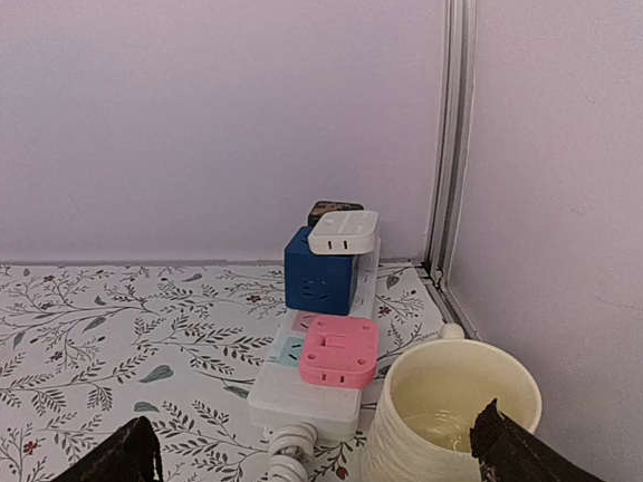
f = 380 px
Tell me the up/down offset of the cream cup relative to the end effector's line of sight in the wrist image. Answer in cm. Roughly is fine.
down: 13
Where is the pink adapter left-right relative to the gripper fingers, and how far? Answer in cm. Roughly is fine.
right: 2
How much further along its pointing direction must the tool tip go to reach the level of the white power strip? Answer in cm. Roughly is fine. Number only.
12
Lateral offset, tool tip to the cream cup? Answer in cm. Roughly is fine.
right: 10
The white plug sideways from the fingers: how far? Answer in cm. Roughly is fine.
right: 3
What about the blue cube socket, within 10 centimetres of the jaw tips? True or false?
false
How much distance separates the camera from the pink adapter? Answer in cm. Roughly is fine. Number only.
27
